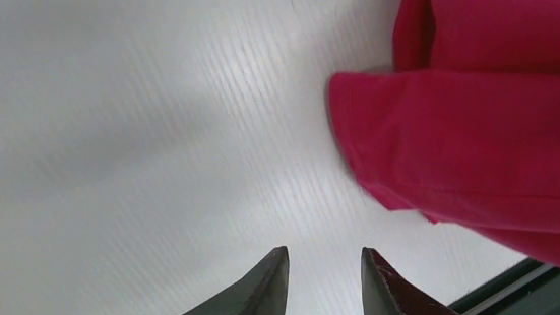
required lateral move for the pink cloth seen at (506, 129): Right
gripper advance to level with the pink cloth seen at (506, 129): 2.2 inches
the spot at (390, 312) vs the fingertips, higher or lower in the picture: Lower
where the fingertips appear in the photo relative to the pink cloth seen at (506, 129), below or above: Below
